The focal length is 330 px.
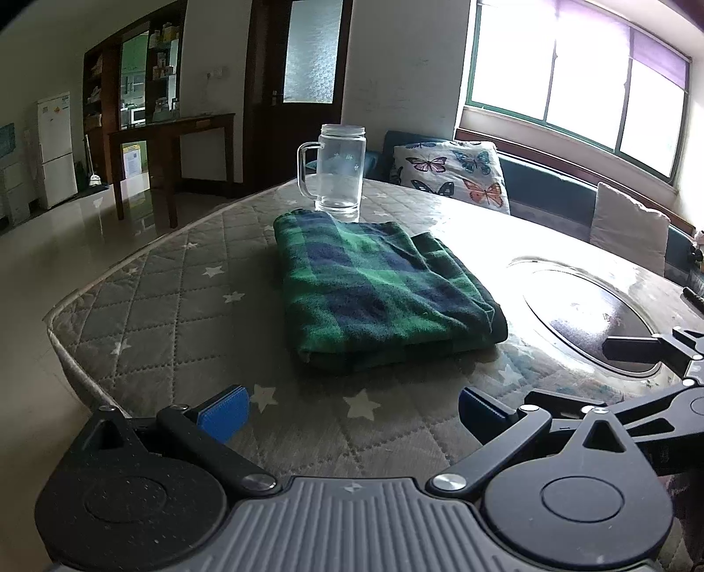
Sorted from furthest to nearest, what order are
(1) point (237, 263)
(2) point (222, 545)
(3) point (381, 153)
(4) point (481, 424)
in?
(3) point (381, 153) → (1) point (237, 263) → (4) point (481, 424) → (2) point (222, 545)

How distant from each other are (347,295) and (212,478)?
8.31 inches

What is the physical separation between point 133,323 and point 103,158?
181.73 inches

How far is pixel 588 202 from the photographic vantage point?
1.59m

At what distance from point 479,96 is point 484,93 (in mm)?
55

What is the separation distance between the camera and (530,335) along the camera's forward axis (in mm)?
314

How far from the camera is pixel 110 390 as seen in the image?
7.91 inches

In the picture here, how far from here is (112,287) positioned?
31.1 centimetres

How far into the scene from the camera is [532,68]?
75.08 inches

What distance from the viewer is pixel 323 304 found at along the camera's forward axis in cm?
25.3

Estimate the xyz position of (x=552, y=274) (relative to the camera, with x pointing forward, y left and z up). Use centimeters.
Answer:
(44.8, -30.8, 5.6)

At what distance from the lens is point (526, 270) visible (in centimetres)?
44.4

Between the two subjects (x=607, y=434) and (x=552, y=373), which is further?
(x=552, y=373)

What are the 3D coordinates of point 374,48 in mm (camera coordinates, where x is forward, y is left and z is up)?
(1711, -128, 1778)

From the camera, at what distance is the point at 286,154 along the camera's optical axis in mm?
2548

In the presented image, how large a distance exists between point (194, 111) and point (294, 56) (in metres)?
1.04

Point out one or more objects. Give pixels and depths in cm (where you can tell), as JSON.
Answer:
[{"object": "glass mug", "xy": [339, 172]}, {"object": "folded green-and-blue plaid cloth", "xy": [379, 291], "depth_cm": 27.2}, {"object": "quilted table cover", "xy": [176, 299], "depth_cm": 30.4}]

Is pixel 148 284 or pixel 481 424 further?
pixel 148 284
